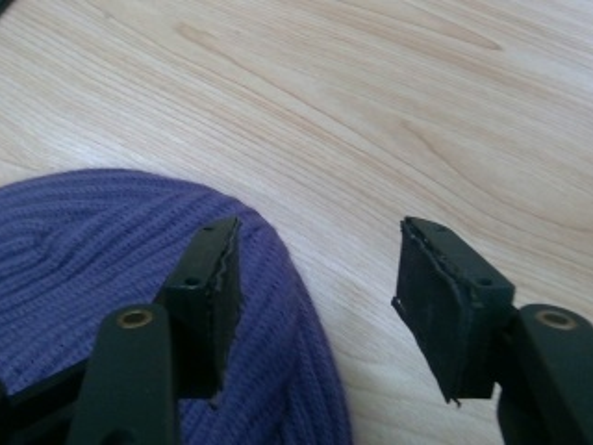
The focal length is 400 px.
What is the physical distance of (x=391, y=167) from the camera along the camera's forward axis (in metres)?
0.172

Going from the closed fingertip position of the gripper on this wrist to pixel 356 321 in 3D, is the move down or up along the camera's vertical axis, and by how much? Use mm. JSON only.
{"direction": "down", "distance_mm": 31}

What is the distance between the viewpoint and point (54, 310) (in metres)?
0.144

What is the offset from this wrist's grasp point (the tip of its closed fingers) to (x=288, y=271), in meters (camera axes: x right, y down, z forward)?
(-0.009, 0.013, 0.044)

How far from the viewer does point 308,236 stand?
163mm

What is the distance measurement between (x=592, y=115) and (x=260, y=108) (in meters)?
0.146

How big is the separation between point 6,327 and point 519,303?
0.191 metres

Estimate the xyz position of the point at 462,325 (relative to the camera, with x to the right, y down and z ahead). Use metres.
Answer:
(0.029, 0.018, 0.072)

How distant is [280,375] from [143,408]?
0.277 ft

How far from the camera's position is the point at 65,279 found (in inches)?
6.05

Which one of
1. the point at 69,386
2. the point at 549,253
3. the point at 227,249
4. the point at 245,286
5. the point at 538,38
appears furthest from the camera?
the point at 538,38

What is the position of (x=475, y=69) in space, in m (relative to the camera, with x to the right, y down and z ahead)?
(0.082, -0.070, 0.185)

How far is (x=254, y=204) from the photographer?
0.548ft

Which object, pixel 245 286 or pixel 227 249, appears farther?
pixel 245 286

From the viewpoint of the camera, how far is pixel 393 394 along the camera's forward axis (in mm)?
147

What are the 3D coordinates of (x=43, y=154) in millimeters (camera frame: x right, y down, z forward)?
(-111, -30, 173)

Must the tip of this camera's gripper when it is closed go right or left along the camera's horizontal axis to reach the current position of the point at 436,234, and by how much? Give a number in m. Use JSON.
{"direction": "right", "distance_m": 0.026}

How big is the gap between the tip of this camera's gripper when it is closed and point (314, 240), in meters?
0.050

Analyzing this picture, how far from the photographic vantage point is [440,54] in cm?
18.8

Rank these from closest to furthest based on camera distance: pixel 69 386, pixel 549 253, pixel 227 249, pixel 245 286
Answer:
pixel 69 386, pixel 227 249, pixel 245 286, pixel 549 253

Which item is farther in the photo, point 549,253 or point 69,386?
point 549,253

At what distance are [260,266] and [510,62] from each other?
148 mm

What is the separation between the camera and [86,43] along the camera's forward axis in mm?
189

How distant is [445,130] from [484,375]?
0.127 meters

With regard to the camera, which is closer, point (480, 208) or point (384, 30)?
point (480, 208)

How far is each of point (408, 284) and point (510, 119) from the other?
121 mm

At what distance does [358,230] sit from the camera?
164mm
